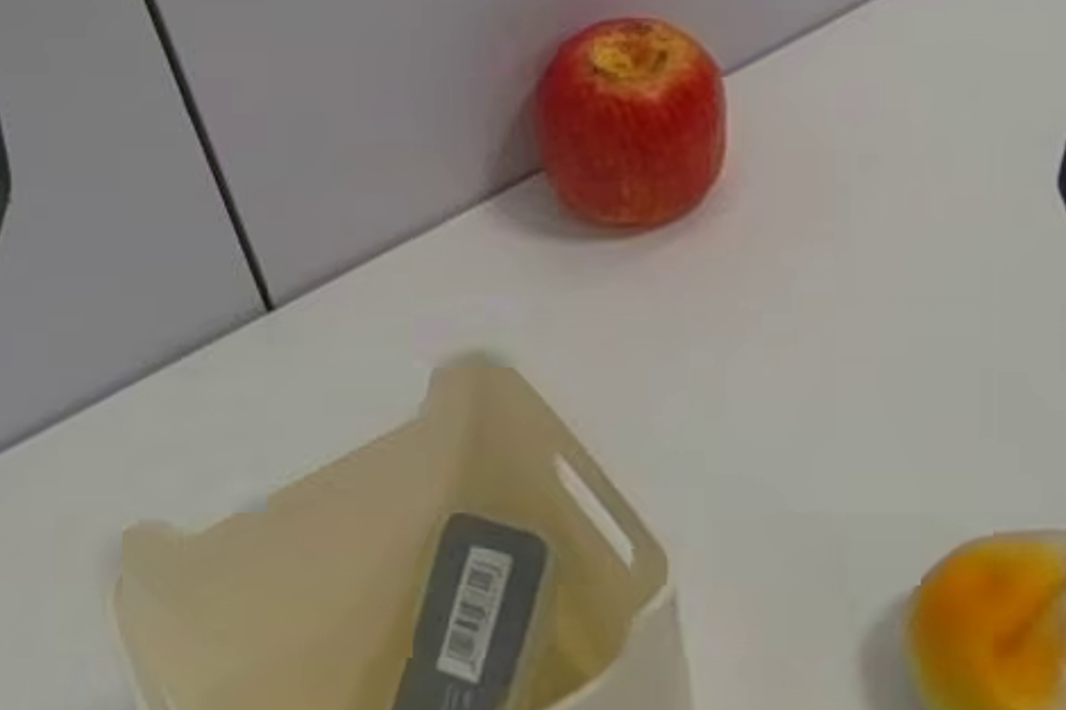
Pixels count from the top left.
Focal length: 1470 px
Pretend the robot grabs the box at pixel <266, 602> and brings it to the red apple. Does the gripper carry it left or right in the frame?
right

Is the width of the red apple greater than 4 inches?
Nope.

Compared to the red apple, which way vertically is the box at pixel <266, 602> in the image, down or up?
down

